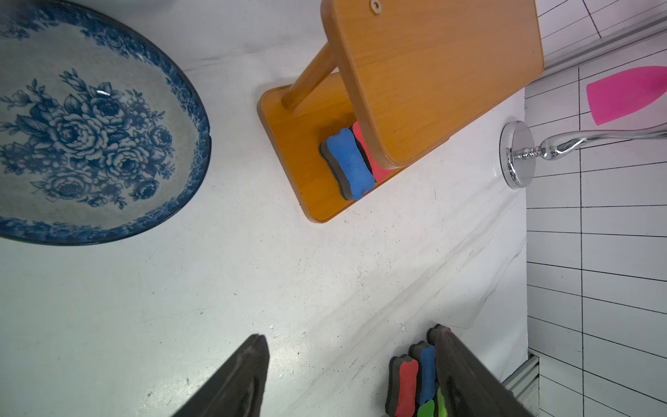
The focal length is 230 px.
Give me the side offset to the blue floral bowl located at (x=105, y=141), measured from the fingertips. Answer in cm. Answer in a sentence. The lateral offset of the blue floral bowl located at (x=105, y=141) from the gripper fingertips is 16.6 cm left.
how much do i slide the jaws over and up or down so they're lined up on the blue eraser located at (x=339, y=149)
Answer in cm. Answer in a sentence. Lining up the fingers on the blue eraser located at (x=339, y=149) means moving them 0.6 cm left and 2.9 cm up.
would 8 cm of forward travel leave the gripper short of the blue eraser located at (x=339, y=149) yep
What's the depth of the blue floral bowl located at (x=105, y=141) in this frame, in cm? Answer in a sentence. The distance between the lens and the blue floral bowl located at (x=105, y=141) is 16.2 cm.
